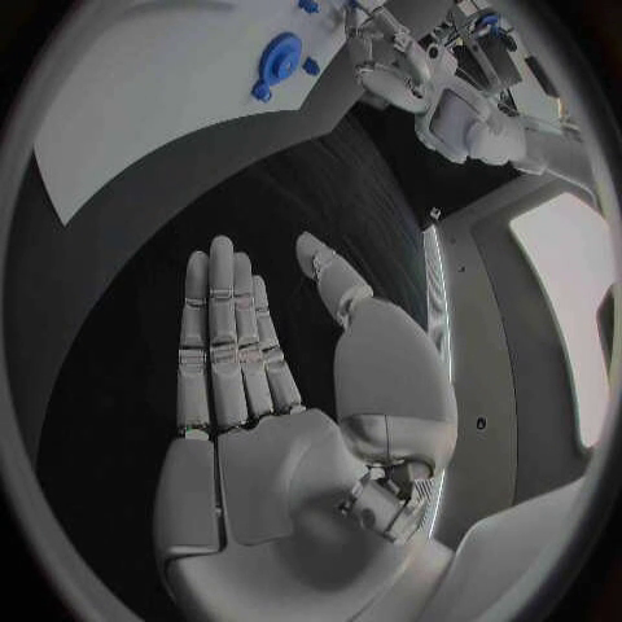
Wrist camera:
Q: Camera-to-surface at (x=258, y=140) range, in inches?
A: 10.8 inches
Q: Say whether the surface at (x=349, y=185) is located less than 100 inches from the camera that shot this.
A: yep
Q: Is distance camera to the surface at (x=178, y=161) smaller than 4 inches?
A: nope
Q: How much farther from the camera is the surface at (x=220, y=158) than the surface at (x=209, y=153), in inches?
A: 1.3 inches
Q: How far away does the surface at (x=180, y=202) sit from the point where this was shot, in inches?
A: 8.3 inches
Q: The surface at (x=336, y=217) is how far from the camera, in inches?
A: 41.7 inches
Q: What's the length of the vector from the surface at (x=258, y=140) to the surface at (x=336, y=217), in inches?
A: 34.0 inches
